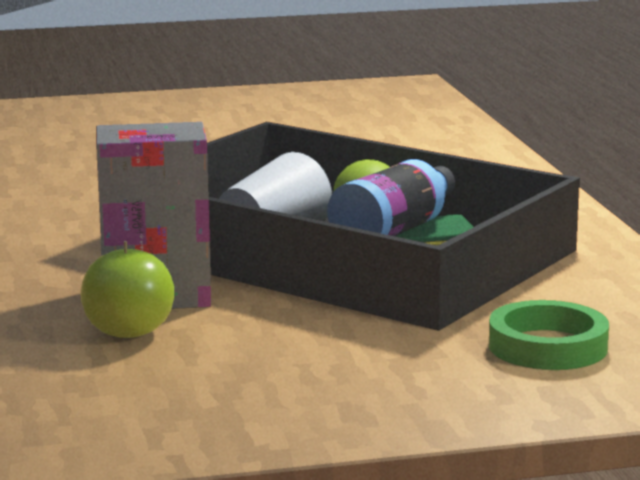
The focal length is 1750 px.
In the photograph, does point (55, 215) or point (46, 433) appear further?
point (55, 215)

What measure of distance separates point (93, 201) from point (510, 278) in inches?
19.82

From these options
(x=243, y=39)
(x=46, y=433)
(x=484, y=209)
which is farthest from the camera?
(x=243, y=39)

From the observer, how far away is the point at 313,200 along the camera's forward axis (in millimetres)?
1721

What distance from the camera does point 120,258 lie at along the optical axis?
1485mm

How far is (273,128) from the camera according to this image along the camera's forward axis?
189.2 centimetres

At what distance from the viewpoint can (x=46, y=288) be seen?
162.6 cm

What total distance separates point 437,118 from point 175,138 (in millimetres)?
730

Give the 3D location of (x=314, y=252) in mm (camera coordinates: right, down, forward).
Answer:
(-5, 11, 1577)

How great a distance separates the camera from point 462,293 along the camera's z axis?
5.061 feet

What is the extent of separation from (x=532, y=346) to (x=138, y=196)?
0.37m

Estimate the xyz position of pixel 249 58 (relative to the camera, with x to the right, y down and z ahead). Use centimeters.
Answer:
(-22.3, -57.5, 553.6)

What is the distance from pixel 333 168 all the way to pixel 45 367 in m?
0.51

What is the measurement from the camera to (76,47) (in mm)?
5700

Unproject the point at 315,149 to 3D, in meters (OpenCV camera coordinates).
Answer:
(-0.005, -0.097, 1.866)

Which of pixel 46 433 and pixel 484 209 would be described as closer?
pixel 46 433

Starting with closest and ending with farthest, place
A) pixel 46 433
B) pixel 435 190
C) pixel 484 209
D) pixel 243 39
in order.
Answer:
pixel 46 433 < pixel 435 190 < pixel 484 209 < pixel 243 39

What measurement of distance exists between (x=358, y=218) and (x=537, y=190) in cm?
21.9

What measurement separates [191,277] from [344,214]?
15.4 centimetres

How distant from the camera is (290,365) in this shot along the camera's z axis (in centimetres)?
144.9

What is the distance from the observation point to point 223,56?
5565 mm

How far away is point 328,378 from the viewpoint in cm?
142.3
